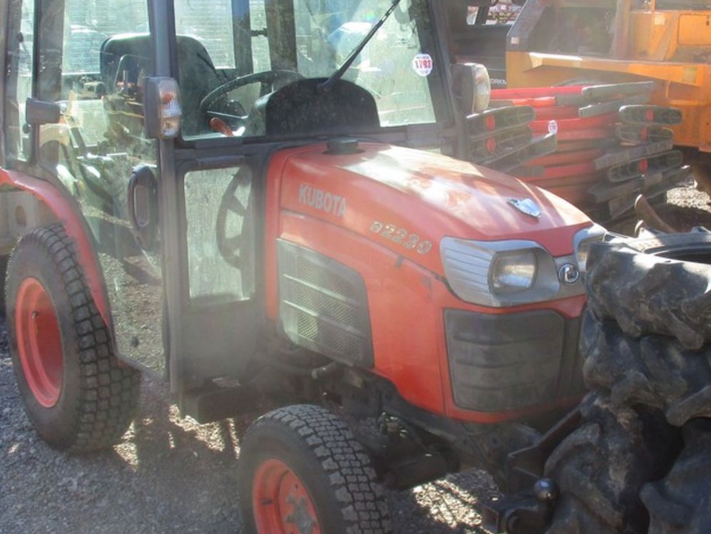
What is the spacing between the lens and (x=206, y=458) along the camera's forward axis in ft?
15.0

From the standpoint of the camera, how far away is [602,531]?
262 cm

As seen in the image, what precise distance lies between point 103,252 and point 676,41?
5717mm

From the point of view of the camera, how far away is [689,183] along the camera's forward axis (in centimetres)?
878

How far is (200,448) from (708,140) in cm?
504

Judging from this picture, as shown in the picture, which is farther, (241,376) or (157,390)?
(157,390)

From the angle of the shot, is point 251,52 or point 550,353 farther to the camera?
point 251,52

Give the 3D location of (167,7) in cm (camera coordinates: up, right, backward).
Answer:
(84, -61, -359)

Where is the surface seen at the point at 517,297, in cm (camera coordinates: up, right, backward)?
(-8, 45, -306)

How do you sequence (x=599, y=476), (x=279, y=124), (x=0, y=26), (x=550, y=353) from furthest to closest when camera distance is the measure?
(x=0, y=26) > (x=279, y=124) > (x=550, y=353) > (x=599, y=476)

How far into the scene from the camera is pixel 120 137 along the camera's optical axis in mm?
4043

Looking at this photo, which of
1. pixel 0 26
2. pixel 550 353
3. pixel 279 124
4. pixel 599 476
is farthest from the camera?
pixel 0 26

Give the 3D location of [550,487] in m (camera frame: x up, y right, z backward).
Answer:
(-0.55, 0.49, -2.77)

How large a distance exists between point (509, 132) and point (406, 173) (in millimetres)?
2042

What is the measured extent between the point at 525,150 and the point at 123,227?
5.82ft

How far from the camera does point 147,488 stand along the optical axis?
437 centimetres

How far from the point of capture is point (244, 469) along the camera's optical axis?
11.7 ft

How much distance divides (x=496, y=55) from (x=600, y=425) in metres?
10.1

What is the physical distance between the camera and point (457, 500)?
4154 mm

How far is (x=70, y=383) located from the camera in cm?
440

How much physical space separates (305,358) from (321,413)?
442 millimetres

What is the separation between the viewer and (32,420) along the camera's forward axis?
189 inches

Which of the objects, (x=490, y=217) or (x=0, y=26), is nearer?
(x=490, y=217)
